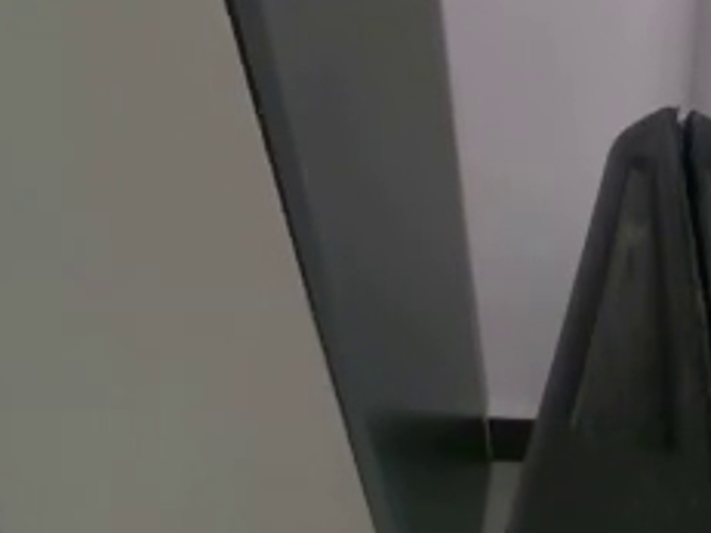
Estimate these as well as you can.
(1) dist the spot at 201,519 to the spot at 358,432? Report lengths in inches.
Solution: 5 inches
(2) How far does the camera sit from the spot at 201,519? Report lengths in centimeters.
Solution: 59 centimeters
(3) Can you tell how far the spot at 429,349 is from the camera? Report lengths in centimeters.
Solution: 65 centimeters
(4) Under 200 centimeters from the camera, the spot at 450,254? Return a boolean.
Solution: true
